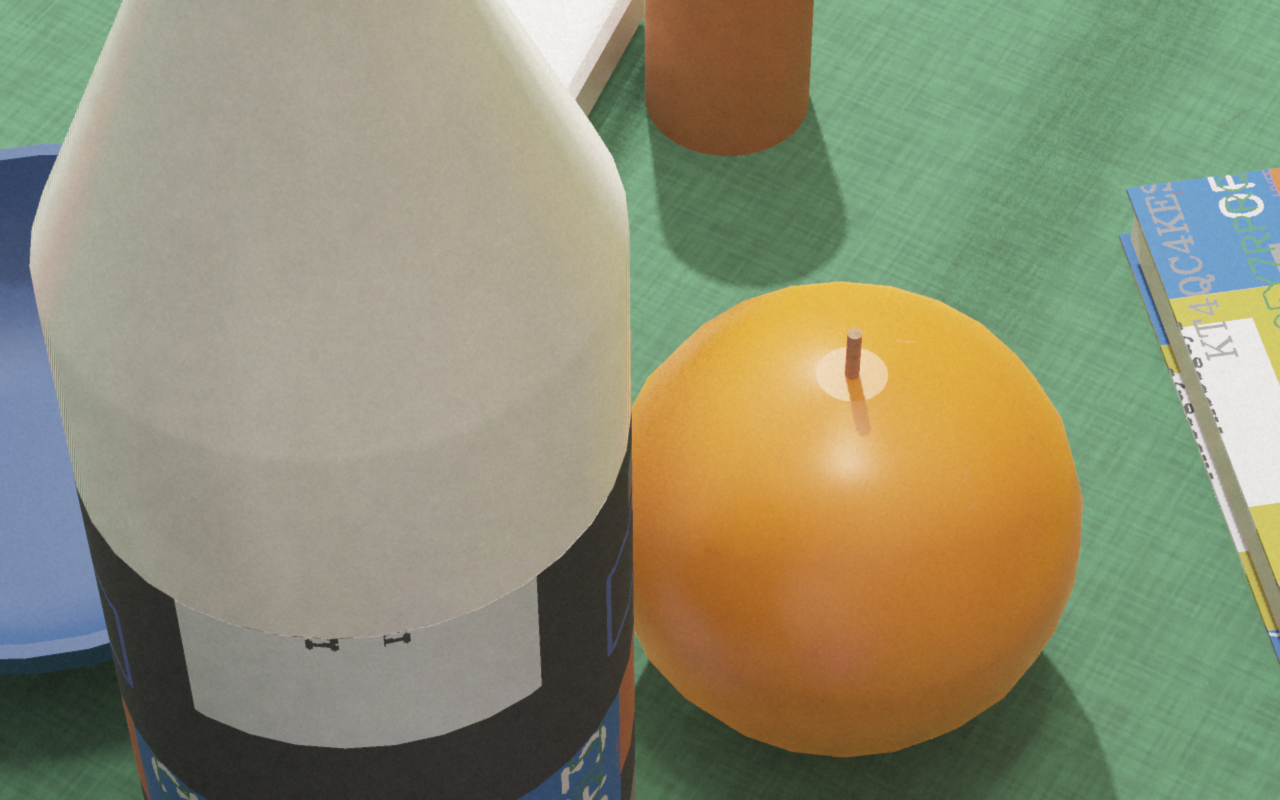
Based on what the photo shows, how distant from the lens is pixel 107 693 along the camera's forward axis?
59.0 cm

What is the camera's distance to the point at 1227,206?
64.9 cm

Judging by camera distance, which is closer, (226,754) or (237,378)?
(237,378)

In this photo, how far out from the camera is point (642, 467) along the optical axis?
54.7 cm

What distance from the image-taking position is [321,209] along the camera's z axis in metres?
0.371

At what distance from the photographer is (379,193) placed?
0.372 meters

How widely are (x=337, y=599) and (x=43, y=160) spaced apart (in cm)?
25.2

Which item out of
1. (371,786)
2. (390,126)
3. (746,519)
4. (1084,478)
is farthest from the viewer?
(1084,478)

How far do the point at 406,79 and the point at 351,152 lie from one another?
10 millimetres

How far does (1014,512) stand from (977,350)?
0.031 meters

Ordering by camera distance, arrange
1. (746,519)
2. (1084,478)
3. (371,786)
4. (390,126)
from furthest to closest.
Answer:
1. (1084,478)
2. (746,519)
3. (371,786)
4. (390,126)

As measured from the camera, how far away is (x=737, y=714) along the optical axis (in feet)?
1.803

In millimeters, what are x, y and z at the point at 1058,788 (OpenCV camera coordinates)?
(75, 69, 576)

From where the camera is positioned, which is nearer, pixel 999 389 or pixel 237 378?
pixel 237 378

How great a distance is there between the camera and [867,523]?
1.725 feet

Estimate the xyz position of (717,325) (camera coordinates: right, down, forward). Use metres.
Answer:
(0.013, -0.013, 0.558)

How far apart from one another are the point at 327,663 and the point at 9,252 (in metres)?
0.247

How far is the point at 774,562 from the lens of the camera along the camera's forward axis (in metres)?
0.528

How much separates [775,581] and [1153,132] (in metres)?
0.197

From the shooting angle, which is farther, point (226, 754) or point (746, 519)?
point (746, 519)

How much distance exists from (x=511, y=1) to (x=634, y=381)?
9.9cm

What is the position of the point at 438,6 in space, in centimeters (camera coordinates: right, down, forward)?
(-2.3, -4.5, 37.0)

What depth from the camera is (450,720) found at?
1.413ft
